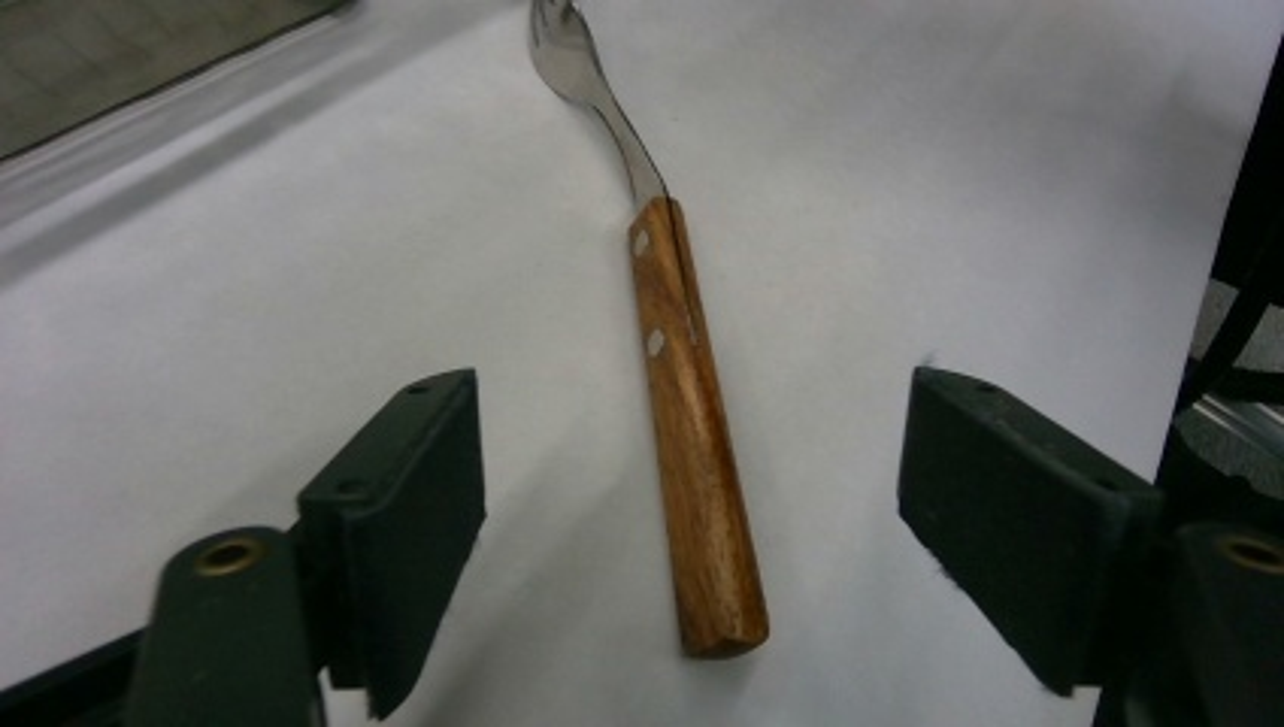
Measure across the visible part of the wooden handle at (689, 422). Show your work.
Actual size ≈ 9.7 cm
Edges: (653, 202), (729, 656)
Apparent size = √((729 - 653)² + (656 - 202)²) = 460 px
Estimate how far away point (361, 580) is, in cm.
6.1
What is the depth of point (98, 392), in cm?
12.2
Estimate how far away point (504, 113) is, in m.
0.176
